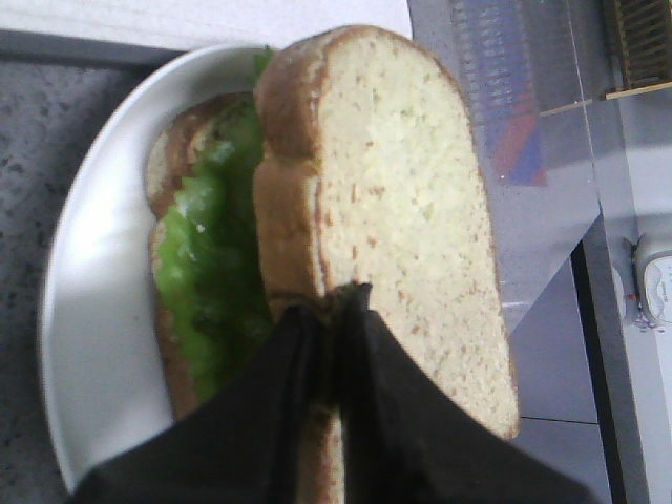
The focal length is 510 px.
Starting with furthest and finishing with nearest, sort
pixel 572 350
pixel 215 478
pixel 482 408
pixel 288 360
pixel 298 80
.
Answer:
1. pixel 572 350
2. pixel 482 408
3. pixel 298 80
4. pixel 288 360
5. pixel 215 478

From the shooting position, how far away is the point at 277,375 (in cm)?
8.7

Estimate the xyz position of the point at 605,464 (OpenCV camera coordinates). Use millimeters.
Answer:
(495, 435, 956)

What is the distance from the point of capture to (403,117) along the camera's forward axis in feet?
0.503

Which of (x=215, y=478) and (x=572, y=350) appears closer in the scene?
(x=215, y=478)

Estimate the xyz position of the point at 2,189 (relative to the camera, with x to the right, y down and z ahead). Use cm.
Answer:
(-7.9, -0.9, 12.3)

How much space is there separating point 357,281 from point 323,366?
0.077ft

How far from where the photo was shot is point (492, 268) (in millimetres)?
203

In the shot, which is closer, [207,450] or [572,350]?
[207,450]

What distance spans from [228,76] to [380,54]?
5.0 cm

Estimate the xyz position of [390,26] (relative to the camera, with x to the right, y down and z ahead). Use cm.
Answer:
(3.0, -11.4, 29.2)

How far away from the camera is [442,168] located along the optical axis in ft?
0.566

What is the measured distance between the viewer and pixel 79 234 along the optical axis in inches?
5.10

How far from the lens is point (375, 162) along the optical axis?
5.48 inches

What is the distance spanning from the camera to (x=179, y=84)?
14.6 centimetres

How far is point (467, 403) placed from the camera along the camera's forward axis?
0.575 ft

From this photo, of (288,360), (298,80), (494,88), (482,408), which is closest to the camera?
(288,360)

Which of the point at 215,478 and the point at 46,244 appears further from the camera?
the point at 46,244

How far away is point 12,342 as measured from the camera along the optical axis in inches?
4.79

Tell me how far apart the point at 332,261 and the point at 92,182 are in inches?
2.53

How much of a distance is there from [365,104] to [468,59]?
0.315 m

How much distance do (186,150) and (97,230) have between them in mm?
31

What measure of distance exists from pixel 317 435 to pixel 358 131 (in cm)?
7.4
